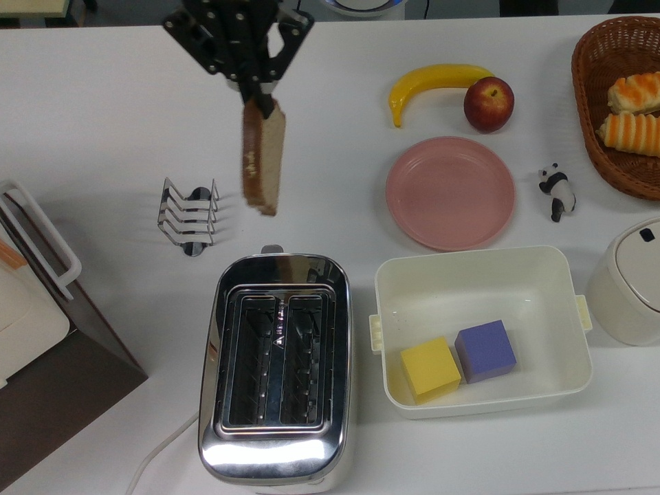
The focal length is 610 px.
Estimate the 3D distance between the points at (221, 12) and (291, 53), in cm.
6.4
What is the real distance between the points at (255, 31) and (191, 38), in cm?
6.3
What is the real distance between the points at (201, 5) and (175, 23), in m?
0.034
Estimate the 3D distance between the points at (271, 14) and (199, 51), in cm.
8.3
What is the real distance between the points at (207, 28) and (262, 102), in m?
0.080
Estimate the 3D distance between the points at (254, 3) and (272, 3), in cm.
1.4
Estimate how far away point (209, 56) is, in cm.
53.7
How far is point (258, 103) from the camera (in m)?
0.561
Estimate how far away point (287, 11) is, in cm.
50.4
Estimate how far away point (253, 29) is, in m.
0.508
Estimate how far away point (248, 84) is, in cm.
55.8
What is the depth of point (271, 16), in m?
0.497
